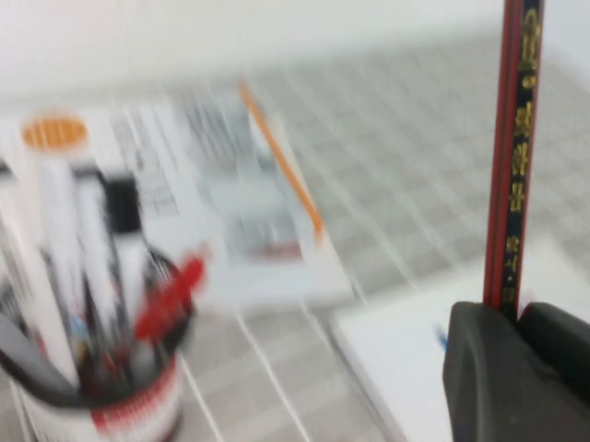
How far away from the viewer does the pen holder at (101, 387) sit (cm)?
25.1 centimeters

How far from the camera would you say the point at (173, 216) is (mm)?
446 millimeters

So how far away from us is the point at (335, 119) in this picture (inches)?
23.3 inches

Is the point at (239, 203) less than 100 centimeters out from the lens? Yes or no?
yes

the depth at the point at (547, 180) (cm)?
56.9 centimeters

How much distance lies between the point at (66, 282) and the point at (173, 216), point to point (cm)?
19.5 centimeters

